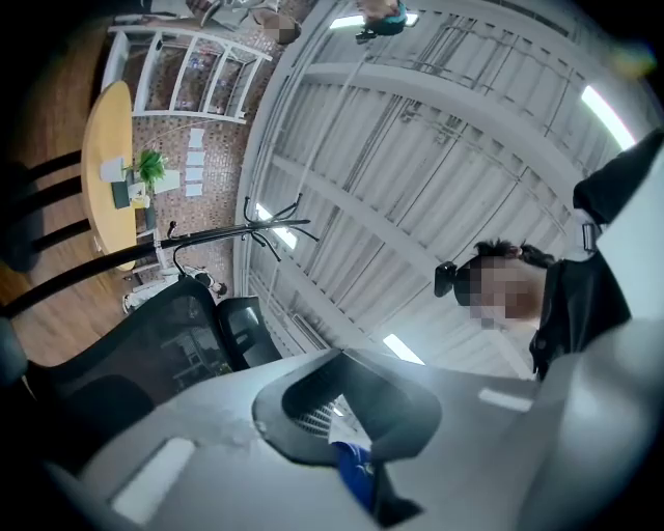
Query: Judging from the image, how far is the surface at x=423, y=145 from the surface at x=442, y=238?
[A] 1.01m [B] 4.88m [C] 2.22m
Result: A
Query: Need depth of the surface at x=227, y=143 from the camera.
[A] 1.87m [B] 1.02m [C] 0.30m [D] 0.56m
Result: A
Query: Check whether the distance from the camera to the surface at x=406, y=199 is below 0.8m.
[A] Yes [B] No
Result: B
